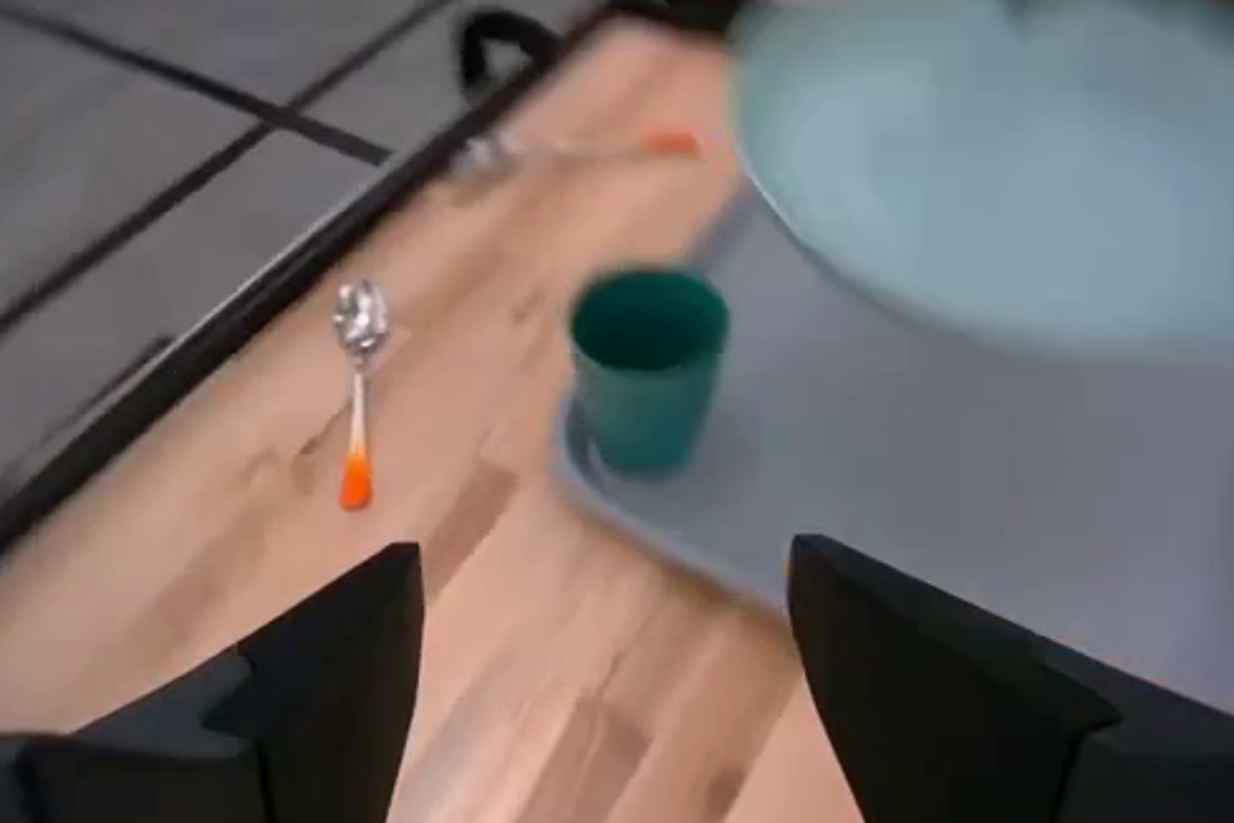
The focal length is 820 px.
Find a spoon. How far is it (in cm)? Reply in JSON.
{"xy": [359, 301], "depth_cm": 54.3}
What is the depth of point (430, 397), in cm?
51.3
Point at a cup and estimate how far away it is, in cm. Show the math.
Position in the image: (647, 311)
Edge pixels: (648, 268), (648, 473)
Apparent size = 473 - 268 = 205 px
Physical size ≈ 11.0 cm
Depth = focal length · physical size / apparent size = 820 · 11.0 / 205 = 44.0 cm
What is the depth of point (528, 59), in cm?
70.8
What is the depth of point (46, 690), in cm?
42.0
